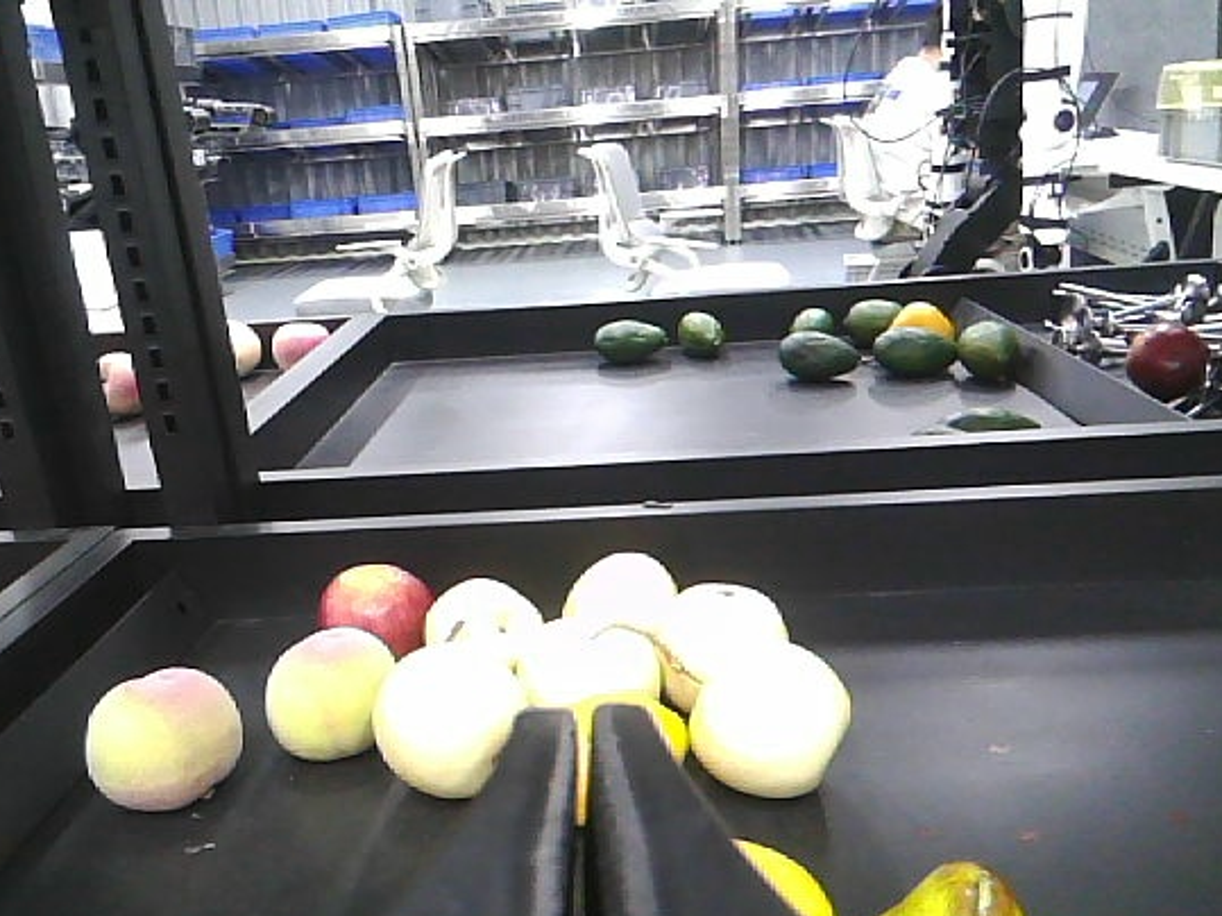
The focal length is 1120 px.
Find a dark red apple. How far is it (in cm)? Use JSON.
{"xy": [1166, 361], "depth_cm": 113.5}
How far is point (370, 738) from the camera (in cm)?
65.9
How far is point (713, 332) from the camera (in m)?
1.471
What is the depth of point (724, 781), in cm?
58.1
